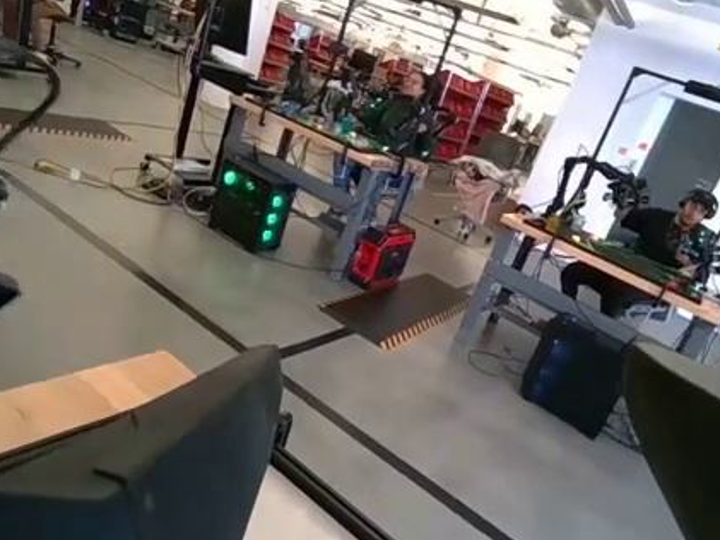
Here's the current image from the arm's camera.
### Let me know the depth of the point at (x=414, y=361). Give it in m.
3.00

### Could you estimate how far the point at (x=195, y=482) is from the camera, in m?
0.07

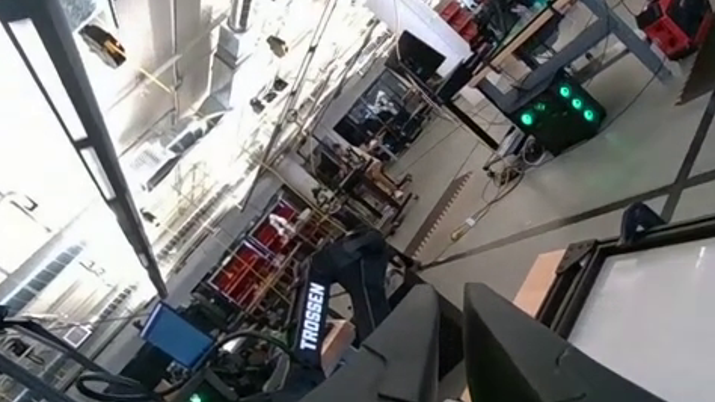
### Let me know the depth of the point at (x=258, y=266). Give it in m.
5.32

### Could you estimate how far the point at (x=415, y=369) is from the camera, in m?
0.06

